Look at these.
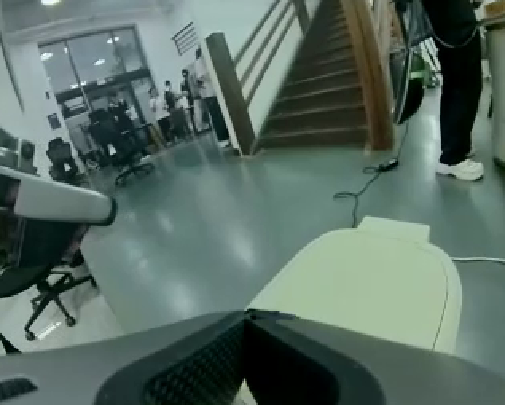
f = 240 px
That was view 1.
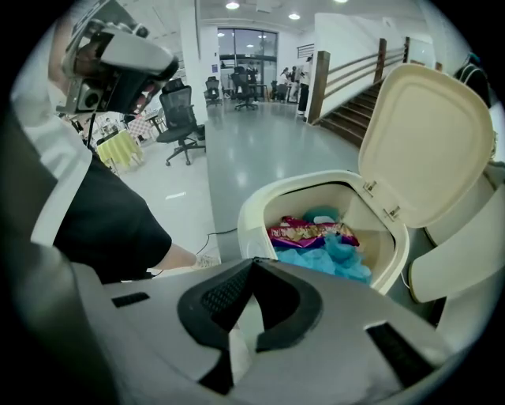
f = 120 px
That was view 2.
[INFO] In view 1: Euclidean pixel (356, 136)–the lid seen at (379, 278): 1.91 metres.
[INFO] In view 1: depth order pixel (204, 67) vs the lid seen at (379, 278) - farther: Pixel (204, 67).
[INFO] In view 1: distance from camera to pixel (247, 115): 2.47 metres.
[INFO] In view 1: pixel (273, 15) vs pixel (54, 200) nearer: Pixel (54, 200).
